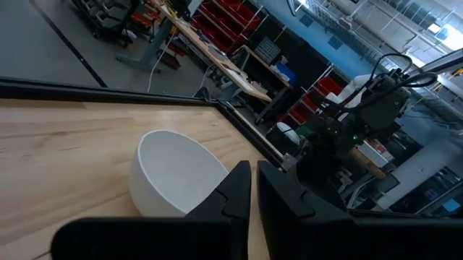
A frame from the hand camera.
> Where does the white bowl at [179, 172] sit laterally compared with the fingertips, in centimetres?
9.1 cm to the left
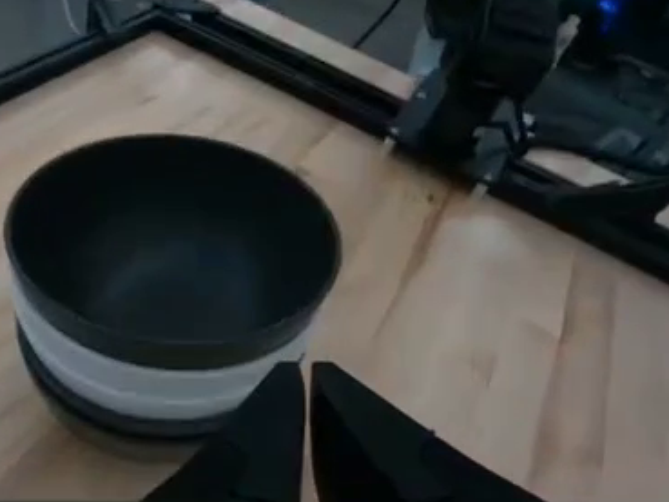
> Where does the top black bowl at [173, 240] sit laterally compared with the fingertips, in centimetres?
5.7 cm to the left
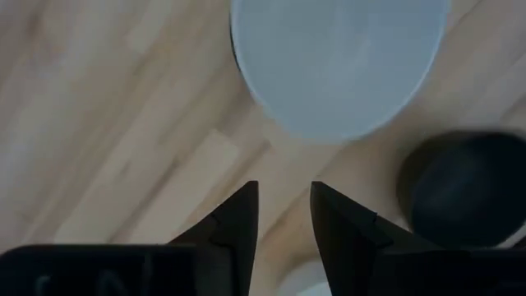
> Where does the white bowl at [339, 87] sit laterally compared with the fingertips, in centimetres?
4.1 cm to the right
